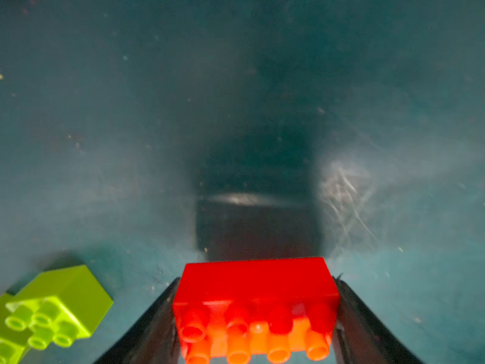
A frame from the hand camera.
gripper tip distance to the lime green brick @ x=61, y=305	9.8 centimetres
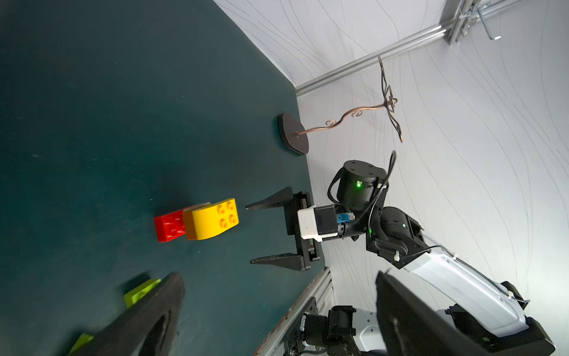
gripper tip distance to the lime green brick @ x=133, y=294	21.3 centimetres
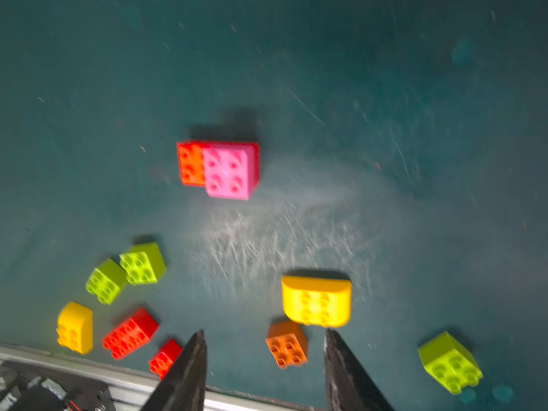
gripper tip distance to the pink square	11.8 centimetres
